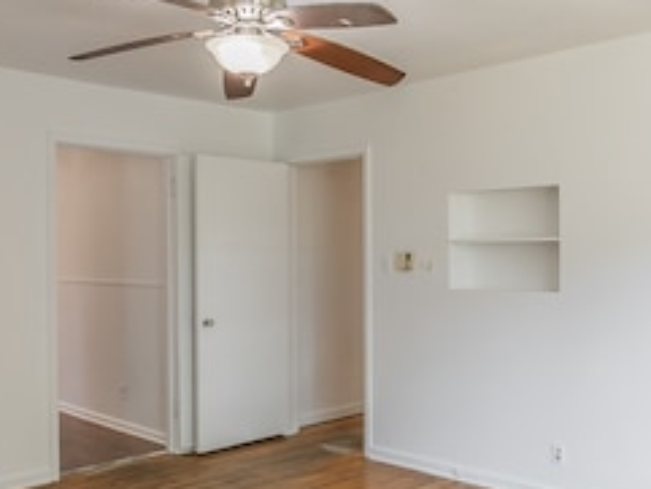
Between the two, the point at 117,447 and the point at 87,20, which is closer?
the point at 87,20

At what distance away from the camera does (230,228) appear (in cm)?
534

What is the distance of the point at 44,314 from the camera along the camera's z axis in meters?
4.61

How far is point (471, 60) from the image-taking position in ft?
13.9

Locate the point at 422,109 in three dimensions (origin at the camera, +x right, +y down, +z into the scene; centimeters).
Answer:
(62, -85, 474)

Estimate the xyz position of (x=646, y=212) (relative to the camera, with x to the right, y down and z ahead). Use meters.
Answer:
(1.62, -0.16, 3.72)

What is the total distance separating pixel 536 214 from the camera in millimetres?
4560

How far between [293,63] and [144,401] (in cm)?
284

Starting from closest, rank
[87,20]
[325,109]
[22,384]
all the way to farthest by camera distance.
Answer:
[87,20] → [22,384] → [325,109]

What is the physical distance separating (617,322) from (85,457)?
3.56m

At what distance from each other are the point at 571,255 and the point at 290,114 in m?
2.55

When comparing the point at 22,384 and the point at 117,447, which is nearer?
the point at 22,384

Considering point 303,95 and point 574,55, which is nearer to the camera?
point 574,55

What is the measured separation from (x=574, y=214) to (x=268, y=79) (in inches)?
80.3

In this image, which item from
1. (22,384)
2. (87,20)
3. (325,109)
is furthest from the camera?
(325,109)

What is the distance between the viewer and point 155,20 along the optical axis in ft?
11.6

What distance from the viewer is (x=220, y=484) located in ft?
14.7

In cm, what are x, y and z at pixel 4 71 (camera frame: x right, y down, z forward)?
(-187, -101, 446)

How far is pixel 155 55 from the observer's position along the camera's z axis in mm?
4137

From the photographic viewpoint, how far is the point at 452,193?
4.63 metres

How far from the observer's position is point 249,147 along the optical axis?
5683mm

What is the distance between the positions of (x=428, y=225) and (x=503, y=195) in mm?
508

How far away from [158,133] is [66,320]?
226cm
